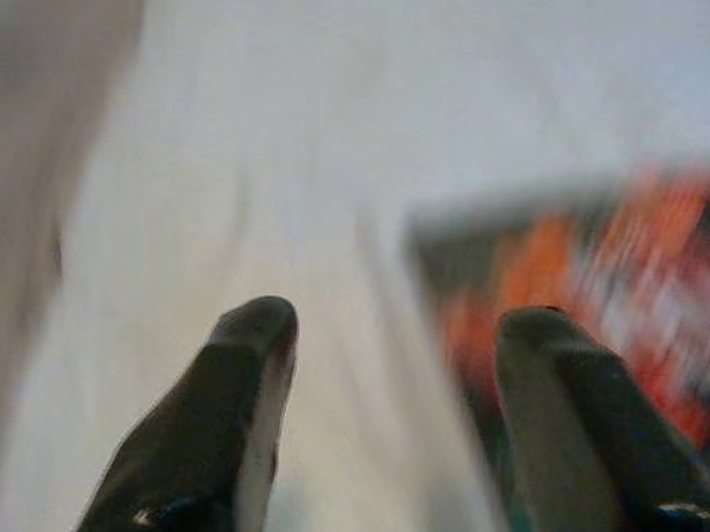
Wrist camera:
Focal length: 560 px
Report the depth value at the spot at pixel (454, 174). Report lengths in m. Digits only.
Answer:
0.314
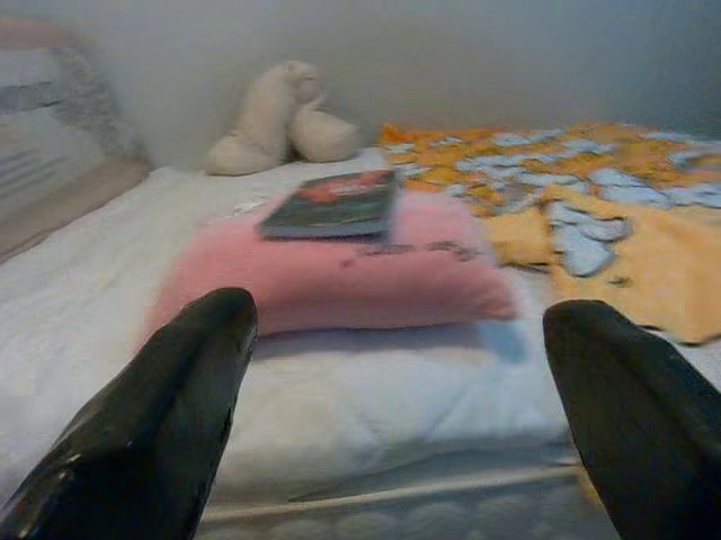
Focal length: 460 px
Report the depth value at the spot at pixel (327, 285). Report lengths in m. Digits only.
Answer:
0.466
